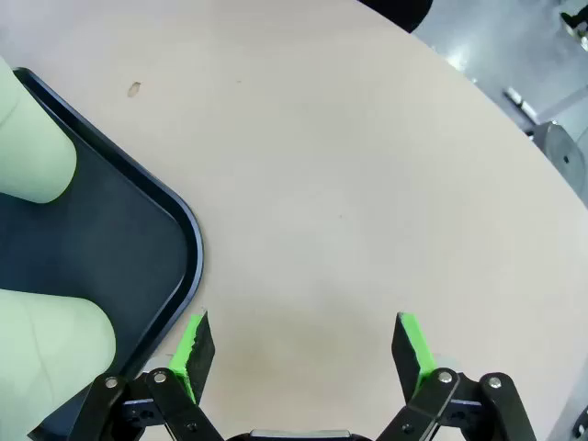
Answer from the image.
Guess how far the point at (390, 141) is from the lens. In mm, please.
approximately 244 millimeters
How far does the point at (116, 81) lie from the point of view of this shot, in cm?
approximately 23.8 centimeters
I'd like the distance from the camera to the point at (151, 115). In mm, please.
approximately 236 millimeters
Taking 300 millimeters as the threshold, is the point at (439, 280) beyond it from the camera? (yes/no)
no
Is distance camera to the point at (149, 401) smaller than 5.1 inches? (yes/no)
yes
